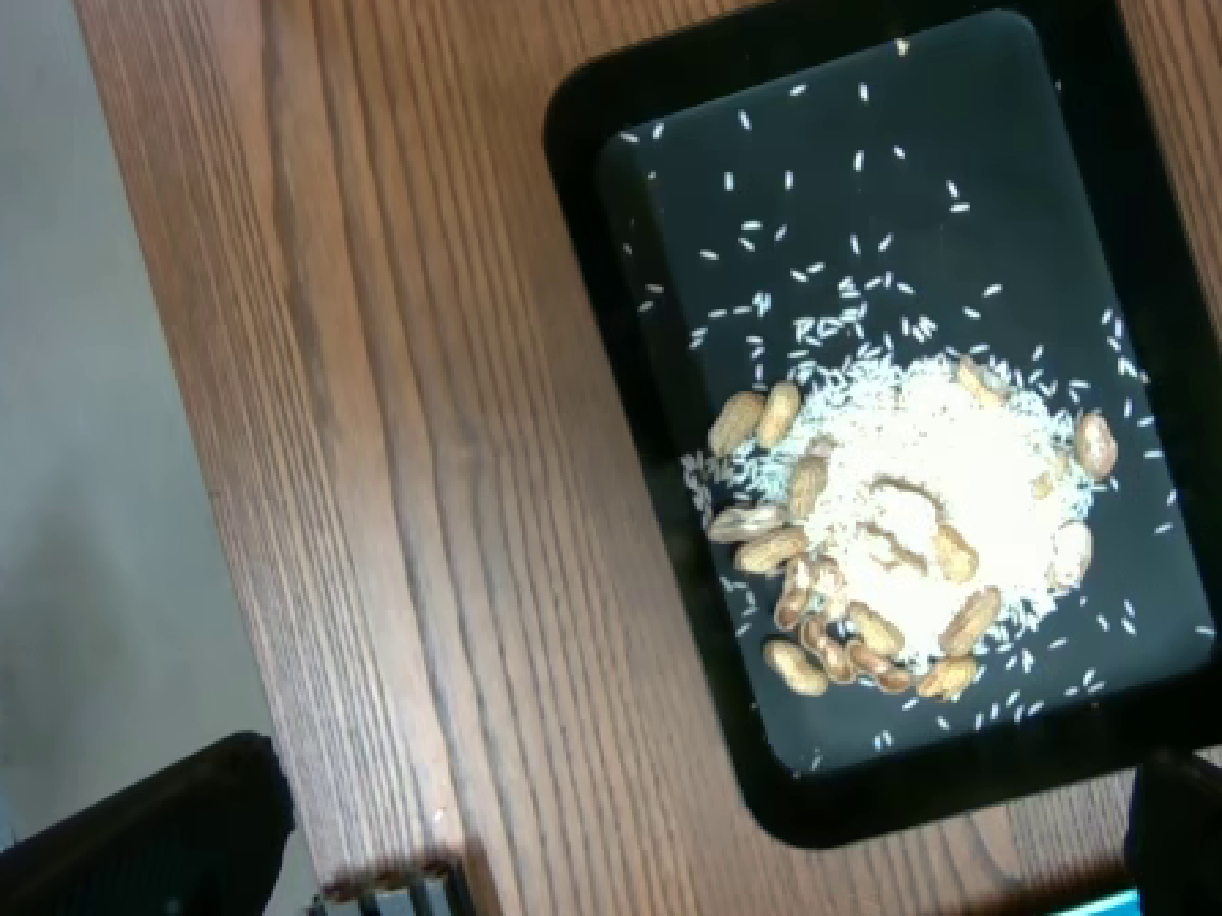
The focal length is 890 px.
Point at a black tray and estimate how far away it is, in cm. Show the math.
Pixel: (1021, 83)
Edges: (645, 478), (1205, 309)
Size in pixels = sqrt((1205 - 645)**2 + (478 - 309)**2) = 585 px
Actual size ~ 19.5 cm
Distance = focal length * actual size / size in pixels = 890 * 19.5 / 585 = 29.7 cm
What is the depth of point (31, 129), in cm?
115.8
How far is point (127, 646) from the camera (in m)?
1.169
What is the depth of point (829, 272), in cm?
32.2
